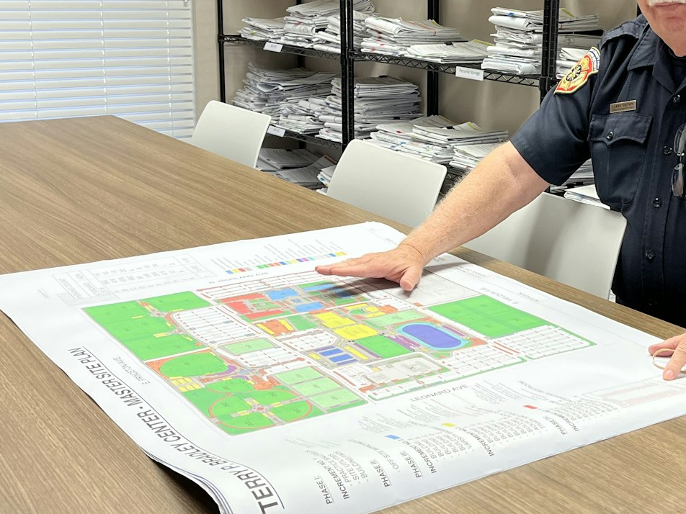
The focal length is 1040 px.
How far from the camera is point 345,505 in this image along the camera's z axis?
1023mm

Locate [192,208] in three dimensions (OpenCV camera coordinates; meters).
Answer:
(-0.32, -0.11, 2.30)

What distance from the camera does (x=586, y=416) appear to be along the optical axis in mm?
1184

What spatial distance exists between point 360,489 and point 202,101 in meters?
4.47

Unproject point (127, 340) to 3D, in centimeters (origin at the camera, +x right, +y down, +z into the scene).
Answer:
(-29, 11, 146)

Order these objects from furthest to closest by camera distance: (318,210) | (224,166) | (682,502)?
(224,166)
(318,210)
(682,502)

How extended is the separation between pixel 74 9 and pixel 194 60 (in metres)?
0.62

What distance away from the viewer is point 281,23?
4.89m

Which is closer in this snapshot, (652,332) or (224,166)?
(652,332)

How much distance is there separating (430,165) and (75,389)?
1.25m

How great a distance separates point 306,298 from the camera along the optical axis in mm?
1623

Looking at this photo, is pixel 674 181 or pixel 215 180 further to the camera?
pixel 215 180

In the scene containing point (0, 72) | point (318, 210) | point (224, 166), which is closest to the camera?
point (318, 210)

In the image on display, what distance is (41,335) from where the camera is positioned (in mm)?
1511

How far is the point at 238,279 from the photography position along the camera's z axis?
173 centimetres

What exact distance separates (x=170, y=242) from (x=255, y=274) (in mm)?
315

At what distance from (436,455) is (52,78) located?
424cm

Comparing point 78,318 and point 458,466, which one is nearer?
point 458,466

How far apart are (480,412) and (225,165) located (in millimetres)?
1712

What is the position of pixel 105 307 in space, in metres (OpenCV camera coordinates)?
(-0.35, 0.07, 1.61)

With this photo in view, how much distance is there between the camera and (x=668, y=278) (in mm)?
1786

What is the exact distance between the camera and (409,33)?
396cm

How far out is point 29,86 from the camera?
4926mm
